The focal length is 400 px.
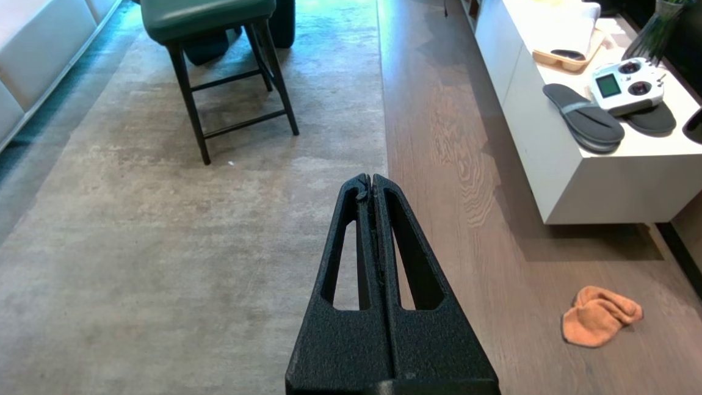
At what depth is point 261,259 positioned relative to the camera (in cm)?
132.6

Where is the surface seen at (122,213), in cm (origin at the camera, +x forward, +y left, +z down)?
(147.8, 88.6, 6.2)

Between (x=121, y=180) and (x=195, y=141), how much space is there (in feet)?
1.122

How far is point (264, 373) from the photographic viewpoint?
108.9cm

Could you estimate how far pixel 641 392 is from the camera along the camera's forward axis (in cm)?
102.9

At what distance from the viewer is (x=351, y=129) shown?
1737mm

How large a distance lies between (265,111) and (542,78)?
115.7 cm

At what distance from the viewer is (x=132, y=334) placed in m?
1.170

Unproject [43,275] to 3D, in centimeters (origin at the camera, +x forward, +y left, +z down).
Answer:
(131.1, 107.5, 27.3)

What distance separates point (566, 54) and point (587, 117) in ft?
0.957

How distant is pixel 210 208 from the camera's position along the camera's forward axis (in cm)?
148.0

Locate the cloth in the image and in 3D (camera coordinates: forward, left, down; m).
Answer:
(600, 314), at (1.136, -0.712, 0.337)

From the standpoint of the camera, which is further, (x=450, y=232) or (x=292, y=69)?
(x=292, y=69)

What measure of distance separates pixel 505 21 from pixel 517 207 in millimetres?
748

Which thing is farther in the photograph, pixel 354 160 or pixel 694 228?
pixel 354 160

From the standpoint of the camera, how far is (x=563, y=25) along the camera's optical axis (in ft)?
4.324

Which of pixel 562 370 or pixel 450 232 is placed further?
pixel 450 232

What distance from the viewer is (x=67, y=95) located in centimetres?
200.5
